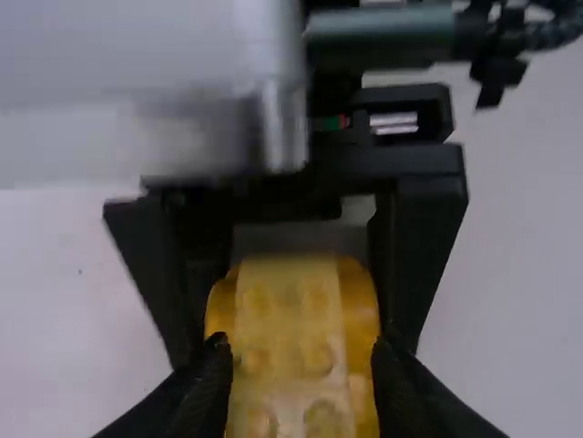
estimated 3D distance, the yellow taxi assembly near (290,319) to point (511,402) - 9 cm
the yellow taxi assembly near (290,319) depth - 10 cm
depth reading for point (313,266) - 11 cm
